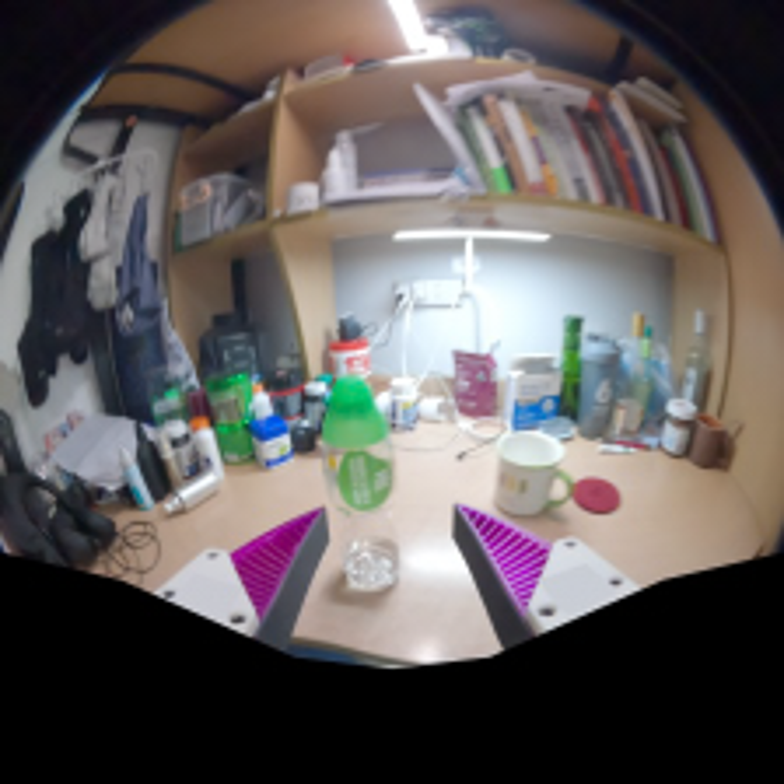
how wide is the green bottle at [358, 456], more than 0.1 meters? no
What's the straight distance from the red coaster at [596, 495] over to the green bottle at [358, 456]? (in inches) roughly 15.6 inches
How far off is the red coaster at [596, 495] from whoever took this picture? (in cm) roughly 37.9 centimeters
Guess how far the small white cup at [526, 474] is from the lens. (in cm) roughly 35.0 centimeters
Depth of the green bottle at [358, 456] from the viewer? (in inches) roughly 8.9 inches
